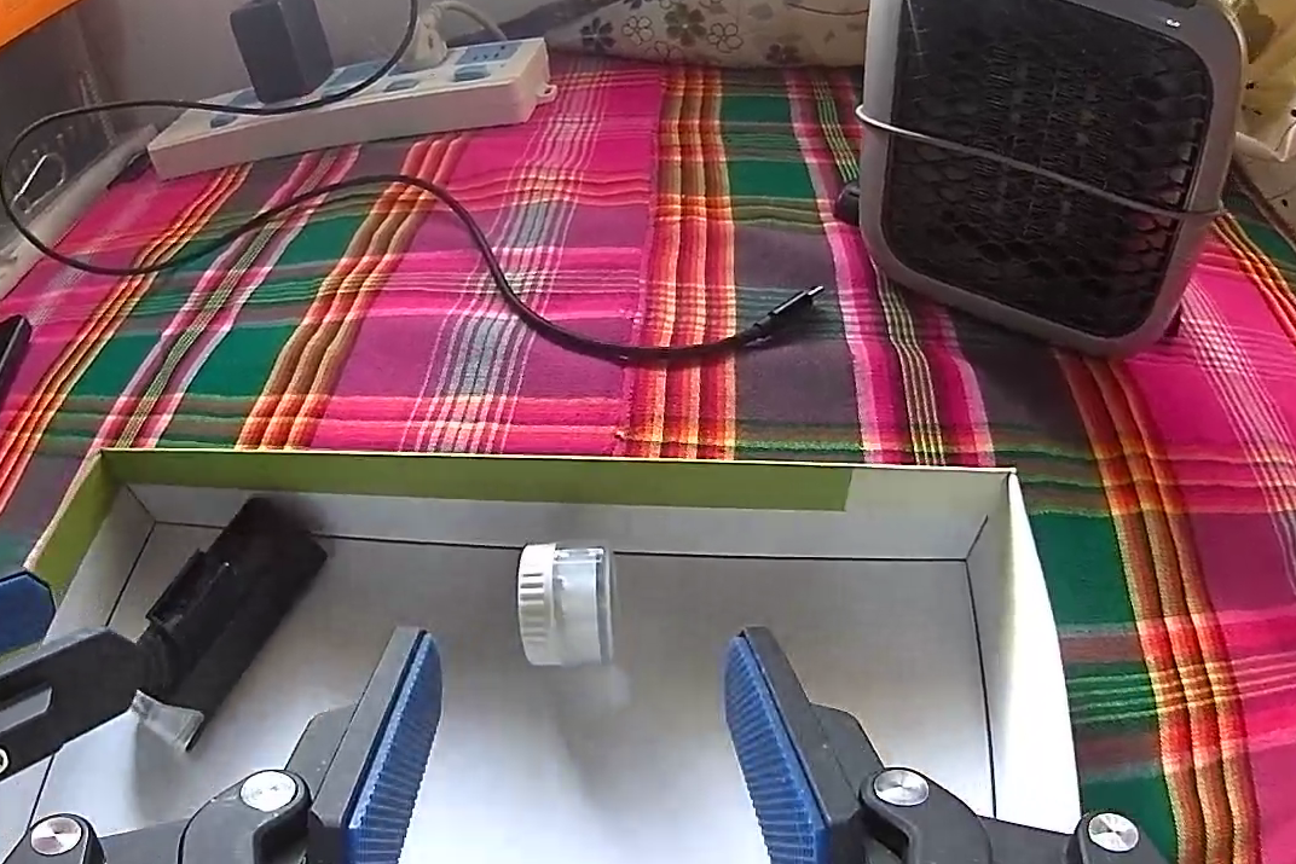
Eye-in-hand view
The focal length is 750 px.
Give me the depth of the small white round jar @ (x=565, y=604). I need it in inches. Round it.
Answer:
6 in
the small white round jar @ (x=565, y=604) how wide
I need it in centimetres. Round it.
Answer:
2 cm
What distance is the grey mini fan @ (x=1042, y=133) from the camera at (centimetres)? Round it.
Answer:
16 cm
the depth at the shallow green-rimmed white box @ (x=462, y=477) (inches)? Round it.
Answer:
7 in
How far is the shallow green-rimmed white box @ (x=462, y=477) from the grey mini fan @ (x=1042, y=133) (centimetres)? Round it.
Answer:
18 cm
